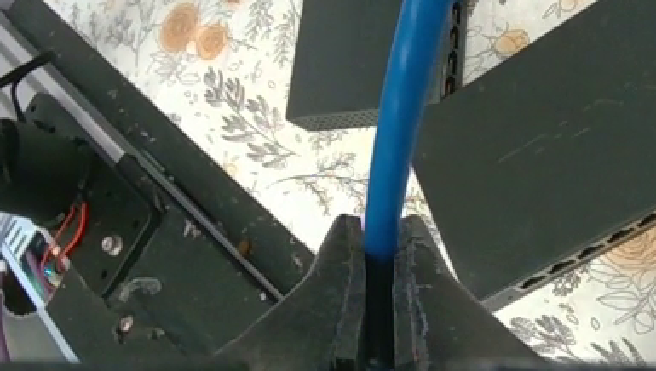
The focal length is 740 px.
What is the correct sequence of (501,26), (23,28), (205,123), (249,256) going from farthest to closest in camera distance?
(23,28), (205,123), (249,256), (501,26)

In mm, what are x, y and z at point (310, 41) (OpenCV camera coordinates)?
(-9, -84, 426)

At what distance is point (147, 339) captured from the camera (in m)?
0.468

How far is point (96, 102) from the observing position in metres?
0.604

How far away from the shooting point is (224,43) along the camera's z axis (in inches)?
20.01

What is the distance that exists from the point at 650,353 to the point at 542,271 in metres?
0.055

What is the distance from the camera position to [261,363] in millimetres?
78

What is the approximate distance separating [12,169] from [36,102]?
135 mm

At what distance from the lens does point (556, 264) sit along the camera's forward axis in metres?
0.311

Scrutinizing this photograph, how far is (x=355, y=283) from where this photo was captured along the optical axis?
0.105 metres

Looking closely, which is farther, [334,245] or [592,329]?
[592,329]

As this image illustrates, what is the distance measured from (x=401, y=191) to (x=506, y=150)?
9.16 inches

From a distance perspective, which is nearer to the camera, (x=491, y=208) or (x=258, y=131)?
(x=491, y=208)

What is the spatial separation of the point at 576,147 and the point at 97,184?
0.346m

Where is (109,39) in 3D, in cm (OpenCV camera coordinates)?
(-17.0, -11.5, 58.7)

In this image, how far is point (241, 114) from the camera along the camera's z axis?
0.479 m

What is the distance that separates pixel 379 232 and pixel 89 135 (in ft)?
1.599

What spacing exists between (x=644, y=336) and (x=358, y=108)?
0.181 m

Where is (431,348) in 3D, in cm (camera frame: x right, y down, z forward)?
(1.2, 1.8, 8.2)

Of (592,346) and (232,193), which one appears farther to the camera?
(232,193)

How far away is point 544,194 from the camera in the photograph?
0.318 m

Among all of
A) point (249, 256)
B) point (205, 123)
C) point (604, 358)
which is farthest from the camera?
point (205, 123)

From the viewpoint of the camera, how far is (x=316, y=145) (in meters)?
0.436
